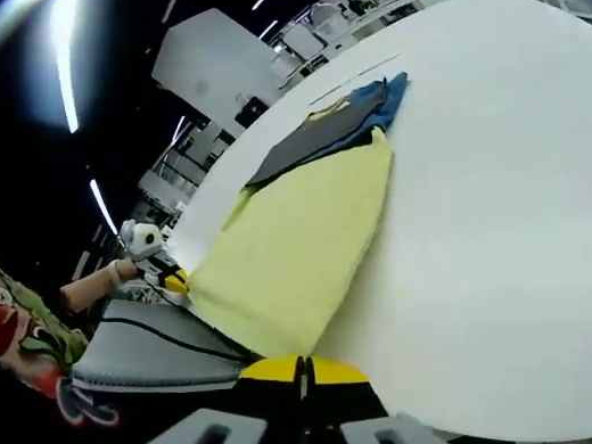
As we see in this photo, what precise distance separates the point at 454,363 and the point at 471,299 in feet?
0.108

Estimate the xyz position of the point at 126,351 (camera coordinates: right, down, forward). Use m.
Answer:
(-0.151, 0.109, 0.150)

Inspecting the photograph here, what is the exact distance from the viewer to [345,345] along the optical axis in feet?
0.433

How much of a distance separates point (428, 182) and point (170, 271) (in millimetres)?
444

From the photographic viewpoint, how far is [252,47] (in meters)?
2.684

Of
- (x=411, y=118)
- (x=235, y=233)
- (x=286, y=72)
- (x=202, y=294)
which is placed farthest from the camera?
(x=286, y=72)

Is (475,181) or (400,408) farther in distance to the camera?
(475,181)

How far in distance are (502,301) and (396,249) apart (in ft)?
0.259

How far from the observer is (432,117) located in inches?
7.70

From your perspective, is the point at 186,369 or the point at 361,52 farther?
the point at 361,52

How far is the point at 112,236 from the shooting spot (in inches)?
186.37

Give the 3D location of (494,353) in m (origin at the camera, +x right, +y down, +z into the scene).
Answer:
(0.088, 0.056, 0.066)

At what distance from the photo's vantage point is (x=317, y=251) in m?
0.203

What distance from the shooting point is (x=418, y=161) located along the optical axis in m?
0.178

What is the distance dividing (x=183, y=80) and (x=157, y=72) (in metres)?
0.520

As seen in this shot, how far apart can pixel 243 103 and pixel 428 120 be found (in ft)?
9.920

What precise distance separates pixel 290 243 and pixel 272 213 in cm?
9.0

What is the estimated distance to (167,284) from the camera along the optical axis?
0.391 metres

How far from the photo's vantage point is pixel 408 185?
6.79 inches

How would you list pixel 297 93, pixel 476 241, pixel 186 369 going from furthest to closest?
pixel 297 93 → pixel 186 369 → pixel 476 241

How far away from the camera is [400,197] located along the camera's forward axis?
0.172 m

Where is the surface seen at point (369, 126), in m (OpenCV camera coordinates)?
(0.084, -0.111, 0.254)
